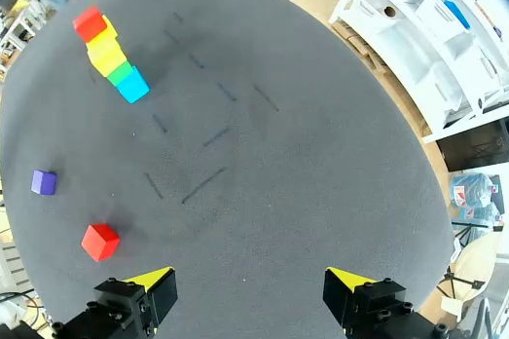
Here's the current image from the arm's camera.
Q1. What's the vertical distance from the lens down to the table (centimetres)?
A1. ~21 cm.

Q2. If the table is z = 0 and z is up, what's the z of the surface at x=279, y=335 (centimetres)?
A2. ~0 cm.

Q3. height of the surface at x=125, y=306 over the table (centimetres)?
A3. ~15 cm.

